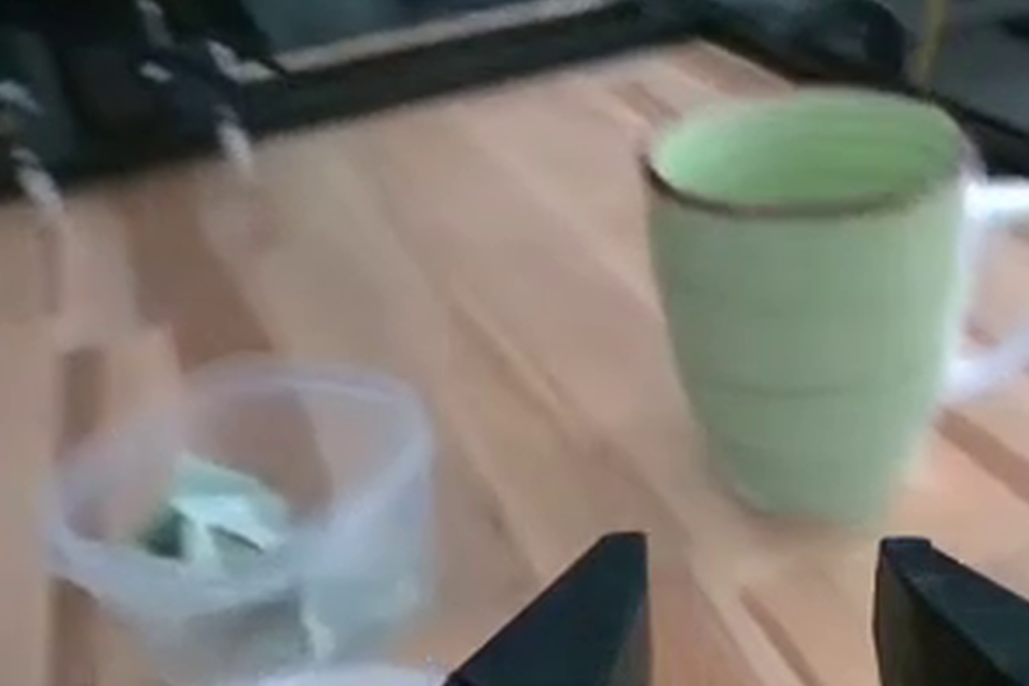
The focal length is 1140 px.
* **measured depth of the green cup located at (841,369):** 30 cm.
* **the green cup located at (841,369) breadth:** 10 cm.
